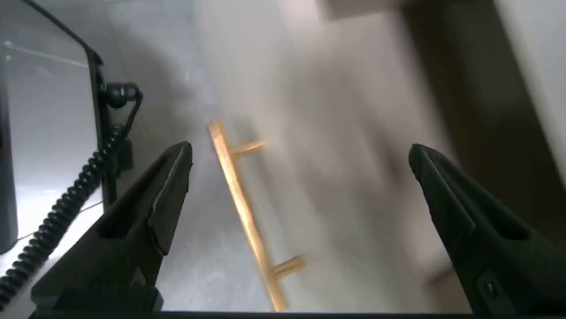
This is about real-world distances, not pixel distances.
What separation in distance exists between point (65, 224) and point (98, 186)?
0.178 feet

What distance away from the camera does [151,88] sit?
0.649m

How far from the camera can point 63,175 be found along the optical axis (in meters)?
0.356

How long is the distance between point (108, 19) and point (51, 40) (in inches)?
12.81

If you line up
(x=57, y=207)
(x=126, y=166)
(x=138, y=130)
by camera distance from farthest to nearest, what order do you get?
1. (x=138, y=130)
2. (x=126, y=166)
3. (x=57, y=207)

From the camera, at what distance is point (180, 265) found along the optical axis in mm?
614

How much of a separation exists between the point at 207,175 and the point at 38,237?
0.340m

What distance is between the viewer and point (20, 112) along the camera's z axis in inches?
14.14

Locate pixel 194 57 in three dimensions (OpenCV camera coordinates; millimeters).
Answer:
(-191, -236, 678)

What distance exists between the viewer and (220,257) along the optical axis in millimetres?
631

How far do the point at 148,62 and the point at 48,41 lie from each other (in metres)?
0.286

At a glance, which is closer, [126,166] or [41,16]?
[41,16]

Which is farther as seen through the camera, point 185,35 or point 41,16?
point 185,35

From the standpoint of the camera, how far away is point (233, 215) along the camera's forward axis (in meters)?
0.650

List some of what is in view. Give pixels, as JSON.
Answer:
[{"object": "coiled black cable", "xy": [76, 199]}]

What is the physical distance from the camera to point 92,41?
2.091ft

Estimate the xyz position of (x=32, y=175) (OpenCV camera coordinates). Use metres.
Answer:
(-0.291, 0.019, 0.352)

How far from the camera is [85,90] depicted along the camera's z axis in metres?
0.380
